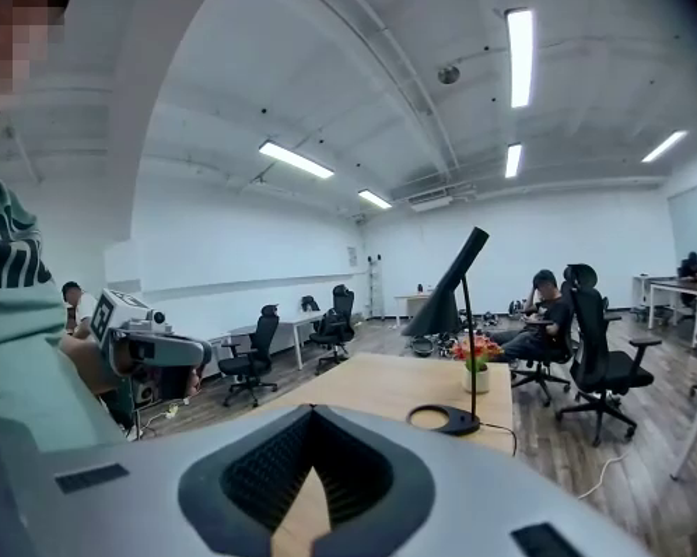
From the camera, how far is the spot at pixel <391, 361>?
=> 1.04 m
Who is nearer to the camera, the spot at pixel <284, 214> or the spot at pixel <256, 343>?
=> the spot at pixel <256, 343>
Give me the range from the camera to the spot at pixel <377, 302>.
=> 6.05 m
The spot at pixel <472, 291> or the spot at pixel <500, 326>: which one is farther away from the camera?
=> the spot at pixel <472, 291>
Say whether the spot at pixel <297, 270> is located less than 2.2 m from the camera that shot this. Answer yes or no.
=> no
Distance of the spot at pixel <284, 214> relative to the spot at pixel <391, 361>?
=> 3.75 m
